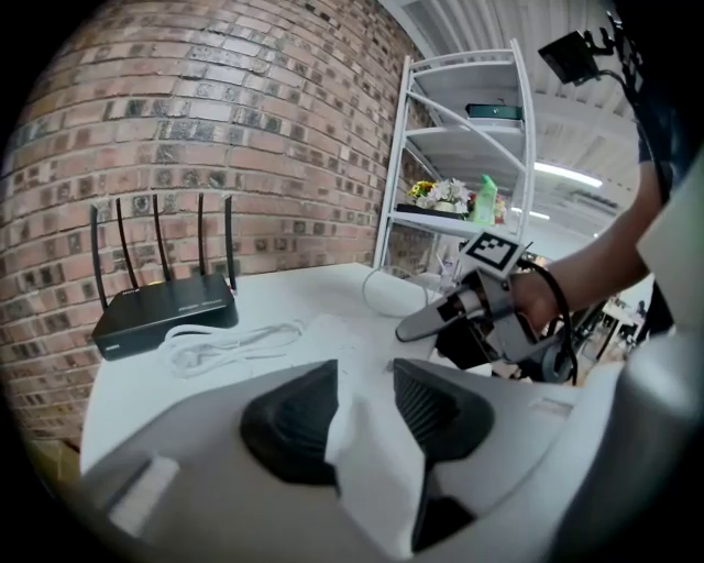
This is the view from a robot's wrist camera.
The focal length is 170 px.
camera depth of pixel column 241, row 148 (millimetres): 311
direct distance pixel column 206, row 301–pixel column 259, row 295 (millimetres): 143
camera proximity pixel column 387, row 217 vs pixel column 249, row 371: pixel column 249, row 371
